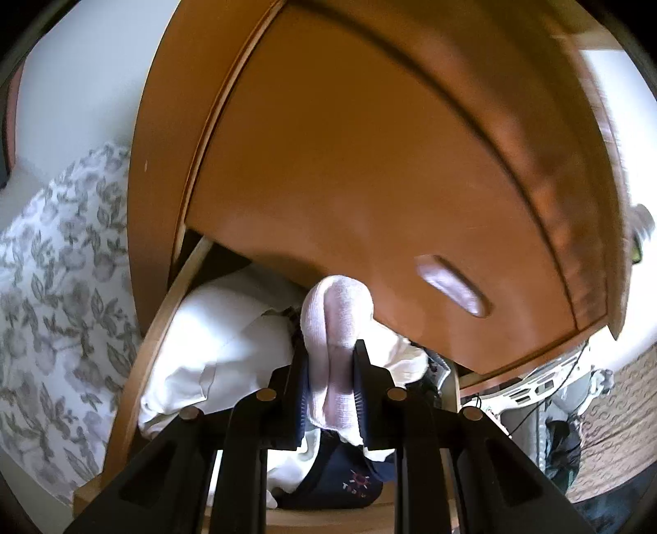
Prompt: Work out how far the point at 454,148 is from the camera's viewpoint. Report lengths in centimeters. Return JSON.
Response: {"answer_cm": 9.4}

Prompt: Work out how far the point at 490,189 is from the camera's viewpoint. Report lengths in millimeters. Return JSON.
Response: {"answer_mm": 105}

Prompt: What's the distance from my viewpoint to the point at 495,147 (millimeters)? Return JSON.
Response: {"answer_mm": 87}

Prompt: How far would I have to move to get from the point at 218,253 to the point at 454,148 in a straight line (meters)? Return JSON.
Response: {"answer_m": 0.197}

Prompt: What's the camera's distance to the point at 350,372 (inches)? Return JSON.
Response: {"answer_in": 4.4}

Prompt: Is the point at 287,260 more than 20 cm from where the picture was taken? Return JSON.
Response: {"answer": false}

